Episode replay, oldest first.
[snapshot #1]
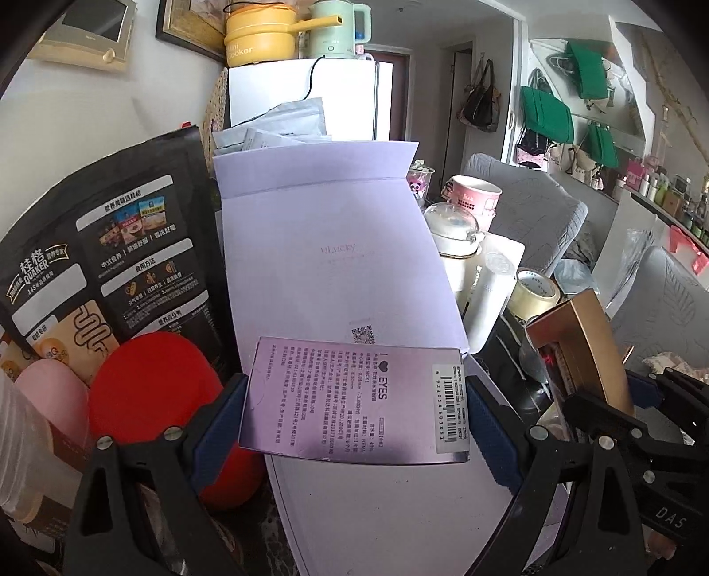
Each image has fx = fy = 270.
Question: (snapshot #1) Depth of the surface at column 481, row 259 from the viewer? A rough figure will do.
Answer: About 31 cm

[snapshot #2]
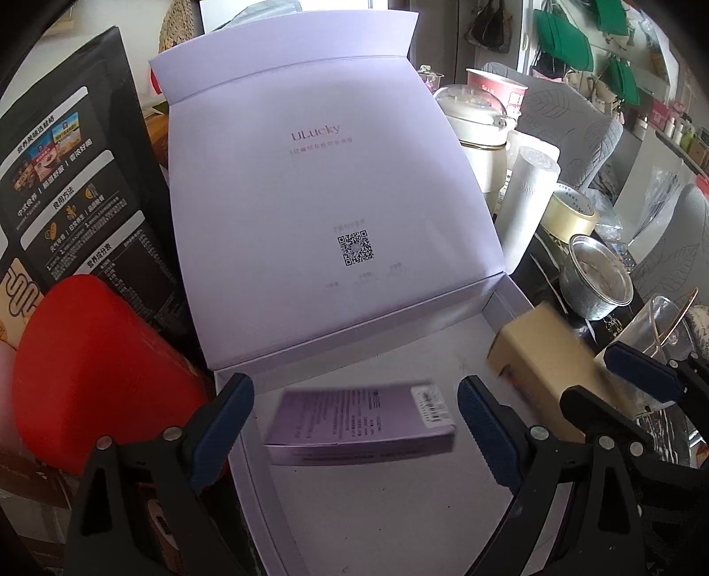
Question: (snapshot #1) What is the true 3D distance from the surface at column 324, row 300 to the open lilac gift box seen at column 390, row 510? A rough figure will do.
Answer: About 21 cm

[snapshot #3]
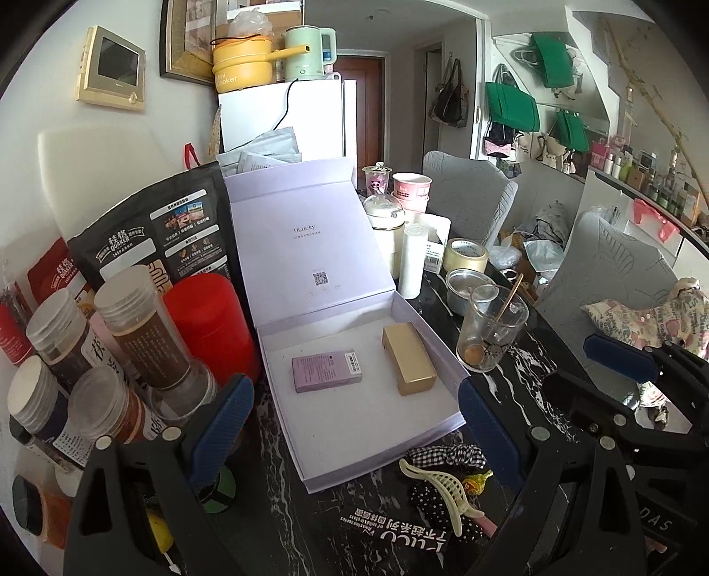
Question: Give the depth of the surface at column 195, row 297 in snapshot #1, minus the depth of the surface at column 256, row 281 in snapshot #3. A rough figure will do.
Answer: -18 cm

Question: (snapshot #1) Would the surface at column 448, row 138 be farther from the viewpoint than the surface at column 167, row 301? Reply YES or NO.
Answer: YES

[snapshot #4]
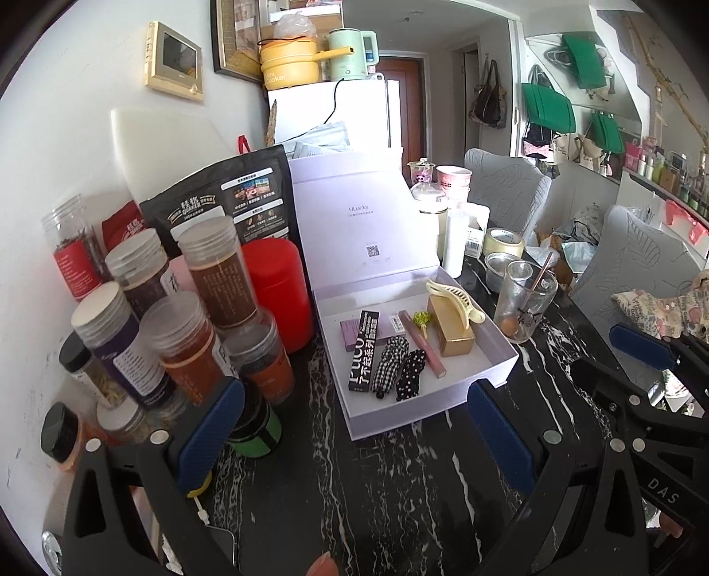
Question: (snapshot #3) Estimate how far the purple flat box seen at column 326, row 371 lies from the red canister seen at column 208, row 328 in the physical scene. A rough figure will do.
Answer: About 16 cm

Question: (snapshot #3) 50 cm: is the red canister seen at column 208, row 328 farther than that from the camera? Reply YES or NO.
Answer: NO

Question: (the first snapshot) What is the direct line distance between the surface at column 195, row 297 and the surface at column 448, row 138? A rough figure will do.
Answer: About 306 cm

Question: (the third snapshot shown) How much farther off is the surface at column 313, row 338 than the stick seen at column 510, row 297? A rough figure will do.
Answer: About 8 cm

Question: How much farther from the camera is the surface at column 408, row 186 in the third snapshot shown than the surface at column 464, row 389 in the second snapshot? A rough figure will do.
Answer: 43 cm

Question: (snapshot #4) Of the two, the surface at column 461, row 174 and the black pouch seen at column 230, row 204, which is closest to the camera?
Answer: The black pouch seen at column 230, row 204

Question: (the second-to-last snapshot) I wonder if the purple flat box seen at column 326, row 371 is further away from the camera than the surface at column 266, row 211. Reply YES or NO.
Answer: NO

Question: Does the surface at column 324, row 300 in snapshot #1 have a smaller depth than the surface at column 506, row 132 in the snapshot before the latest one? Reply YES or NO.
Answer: YES

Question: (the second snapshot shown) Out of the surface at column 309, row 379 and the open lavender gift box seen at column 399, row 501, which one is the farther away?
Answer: The surface at column 309, row 379

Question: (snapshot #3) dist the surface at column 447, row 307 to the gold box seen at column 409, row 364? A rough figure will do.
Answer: About 19 cm

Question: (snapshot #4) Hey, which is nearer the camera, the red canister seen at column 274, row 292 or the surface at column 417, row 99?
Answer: The red canister seen at column 274, row 292

